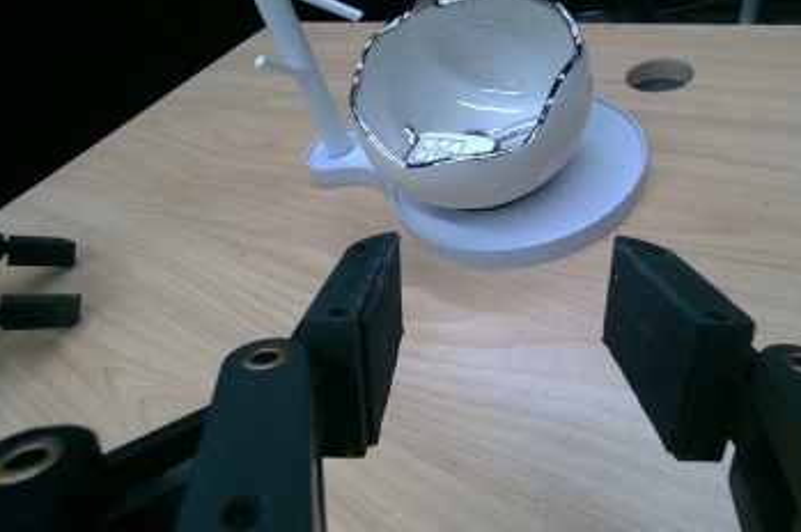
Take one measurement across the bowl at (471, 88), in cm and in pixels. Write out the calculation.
Actual size ≈ 13.5 cm
Edges: (350, 95), (590, 95)
Apparent size = 590 - 350 = 240 px
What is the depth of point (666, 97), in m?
0.37
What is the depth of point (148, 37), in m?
0.69
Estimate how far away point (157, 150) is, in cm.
50.3
